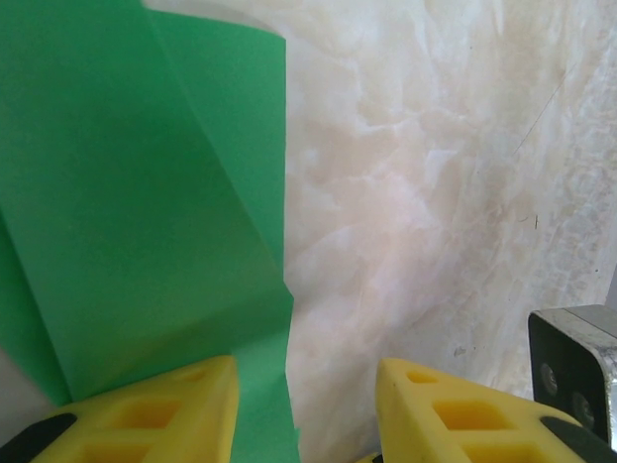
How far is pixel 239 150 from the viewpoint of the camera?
79mm

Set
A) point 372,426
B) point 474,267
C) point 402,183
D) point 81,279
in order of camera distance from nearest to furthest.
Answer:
point 81,279
point 402,183
point 372,426
point 474,267

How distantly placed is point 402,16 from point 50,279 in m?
0.106

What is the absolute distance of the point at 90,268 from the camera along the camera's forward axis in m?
0.063

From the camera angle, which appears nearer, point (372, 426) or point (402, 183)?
point (402, 183)

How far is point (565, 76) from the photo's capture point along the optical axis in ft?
0.689

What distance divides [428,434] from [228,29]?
7.8 centimetres

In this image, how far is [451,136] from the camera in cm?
14.1

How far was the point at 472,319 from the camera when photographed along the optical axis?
19.6 cm

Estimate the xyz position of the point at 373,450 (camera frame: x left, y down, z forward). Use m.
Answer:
(-0.026, 0.088, 0.156)

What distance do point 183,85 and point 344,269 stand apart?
0.068 meters

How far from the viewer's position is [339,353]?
0.407 feet

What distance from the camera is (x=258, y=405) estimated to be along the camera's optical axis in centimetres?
10.0

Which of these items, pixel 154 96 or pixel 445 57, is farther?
pixel 445 57

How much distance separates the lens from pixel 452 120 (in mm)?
139

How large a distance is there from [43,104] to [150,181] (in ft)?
0.062

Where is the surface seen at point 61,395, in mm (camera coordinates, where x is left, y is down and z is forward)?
(43, 28, 66)

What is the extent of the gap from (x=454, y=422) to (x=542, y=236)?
0.703 ft

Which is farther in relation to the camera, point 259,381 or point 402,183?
point 402,183

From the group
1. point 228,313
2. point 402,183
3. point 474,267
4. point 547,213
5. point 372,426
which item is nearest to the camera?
point 228,313

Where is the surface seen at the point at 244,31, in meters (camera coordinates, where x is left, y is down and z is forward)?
(0.012, -0.039, 0.075)

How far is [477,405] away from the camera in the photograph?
7.0cm
